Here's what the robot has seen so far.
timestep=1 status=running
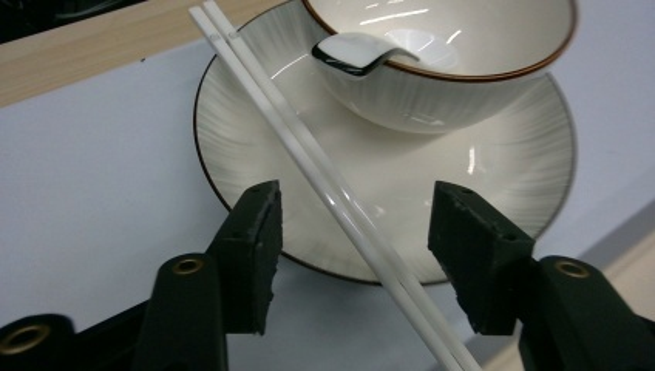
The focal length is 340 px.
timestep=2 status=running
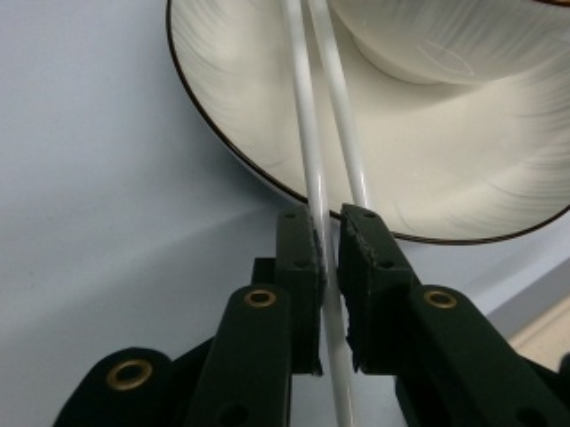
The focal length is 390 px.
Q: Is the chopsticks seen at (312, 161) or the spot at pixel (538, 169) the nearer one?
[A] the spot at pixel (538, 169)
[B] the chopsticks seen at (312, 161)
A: [B] the chopsticks seen at (312, 161)
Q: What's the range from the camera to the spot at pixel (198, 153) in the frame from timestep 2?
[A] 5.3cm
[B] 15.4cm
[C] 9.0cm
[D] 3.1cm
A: [B] 15.4cm
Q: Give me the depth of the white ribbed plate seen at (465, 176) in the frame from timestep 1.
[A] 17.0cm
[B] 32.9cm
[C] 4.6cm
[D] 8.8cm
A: [A] 17.0cm
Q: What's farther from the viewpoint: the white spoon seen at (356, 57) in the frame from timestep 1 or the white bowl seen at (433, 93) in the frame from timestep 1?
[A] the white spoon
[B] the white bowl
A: [B] the white bowl
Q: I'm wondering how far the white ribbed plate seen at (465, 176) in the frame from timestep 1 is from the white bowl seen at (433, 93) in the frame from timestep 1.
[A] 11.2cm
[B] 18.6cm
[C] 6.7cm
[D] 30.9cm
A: [C] 6.7cm
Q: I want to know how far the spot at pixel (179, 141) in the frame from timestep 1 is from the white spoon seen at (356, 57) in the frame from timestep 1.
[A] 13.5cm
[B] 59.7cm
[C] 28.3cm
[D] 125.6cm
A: [A] 13.5cm
